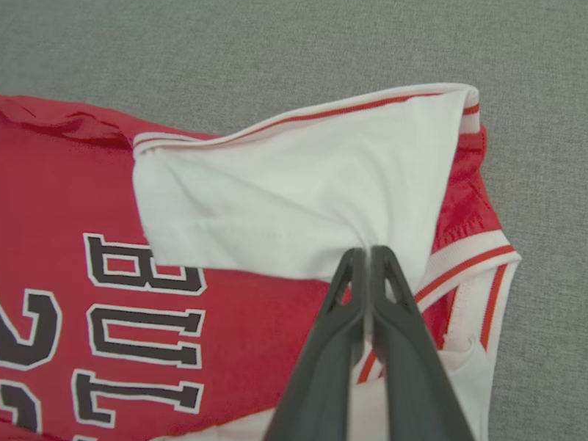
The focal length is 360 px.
Find the distance between pixel [147, 403] and the camera. In m, please. Leave out the unit. 0.174
Along the viewing direction, how far away is pixel [103, 55] (m)? Leave out the unit. 0.255
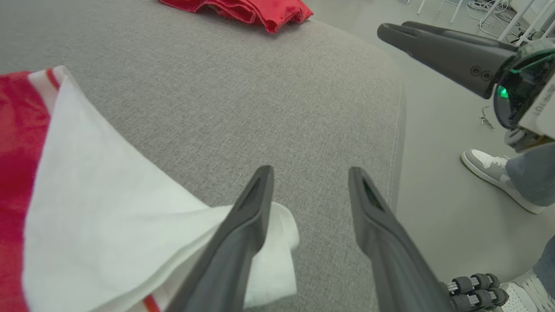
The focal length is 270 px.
Find the distance between pixel [246, 36] and the camera. In m, please. Leave out the unit. 0.330
Along the viewing direction, how far away is pixel [436, 32] (m)? Leave out the unit. 0.141
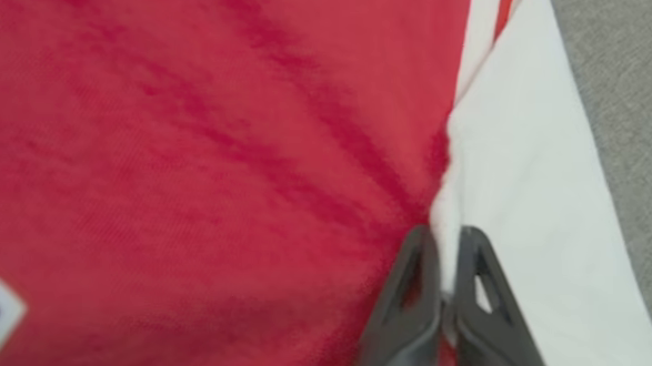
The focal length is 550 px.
Find the distance between pixel [408, 170] and the camera. In m, please. Leave out the unit. 0.118
Along the viewing direction, how far away is pixel [214, 101] (m)? Leave out the unit. 0.112
